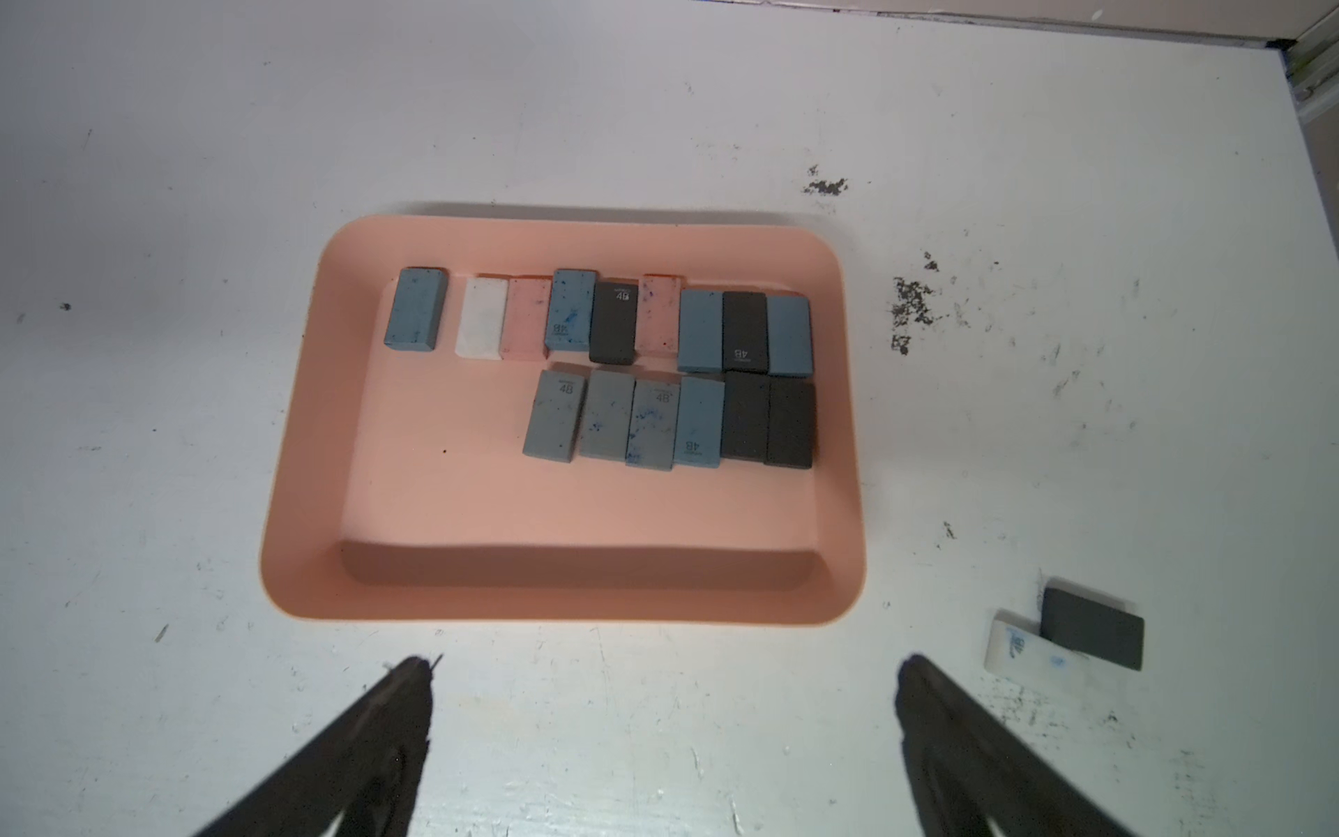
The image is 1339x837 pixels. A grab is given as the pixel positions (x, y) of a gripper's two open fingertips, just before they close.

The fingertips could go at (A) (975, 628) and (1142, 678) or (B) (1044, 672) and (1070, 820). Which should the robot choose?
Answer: A

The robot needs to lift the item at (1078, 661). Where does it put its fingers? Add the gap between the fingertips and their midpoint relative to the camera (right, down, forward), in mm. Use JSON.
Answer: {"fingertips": [[1036, 718], [1070, 573]], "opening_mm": 72, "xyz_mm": [202, 110, 243]}

